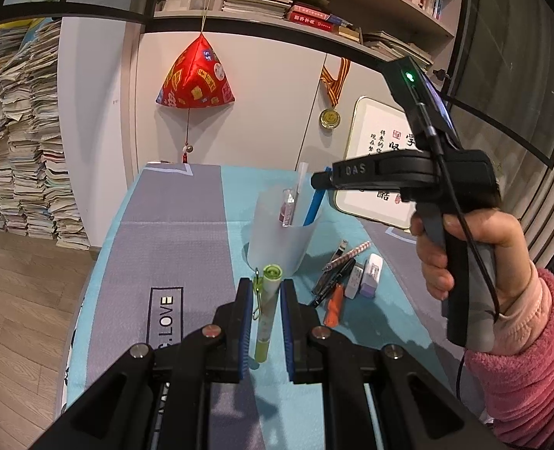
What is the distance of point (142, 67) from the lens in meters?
0.460

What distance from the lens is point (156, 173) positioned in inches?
16.78

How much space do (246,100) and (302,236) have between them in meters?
0.511

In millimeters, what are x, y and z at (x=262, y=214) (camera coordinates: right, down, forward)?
(-16, -11, 248)

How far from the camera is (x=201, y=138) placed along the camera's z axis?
2.113 feet

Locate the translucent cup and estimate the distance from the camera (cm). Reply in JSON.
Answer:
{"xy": [282, 245], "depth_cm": 25.4}

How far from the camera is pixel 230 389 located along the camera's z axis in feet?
0.583

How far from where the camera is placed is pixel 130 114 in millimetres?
537

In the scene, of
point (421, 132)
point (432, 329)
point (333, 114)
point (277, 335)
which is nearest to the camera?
point (421, 132)

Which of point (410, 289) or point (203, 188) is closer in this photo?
point (410, 289)

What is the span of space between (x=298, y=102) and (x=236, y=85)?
187mm

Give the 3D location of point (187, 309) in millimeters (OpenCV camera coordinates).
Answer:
(-97, 92, 234)

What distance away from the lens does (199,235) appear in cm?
32.5

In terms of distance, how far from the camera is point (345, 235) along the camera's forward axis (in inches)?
15.77

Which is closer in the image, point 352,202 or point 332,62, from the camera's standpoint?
point 352,202

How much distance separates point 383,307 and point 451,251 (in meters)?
0.193

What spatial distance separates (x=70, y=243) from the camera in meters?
0.764

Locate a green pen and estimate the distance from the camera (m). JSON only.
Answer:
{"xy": [267, 310], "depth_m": 0.126}

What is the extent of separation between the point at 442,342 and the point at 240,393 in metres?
0.288
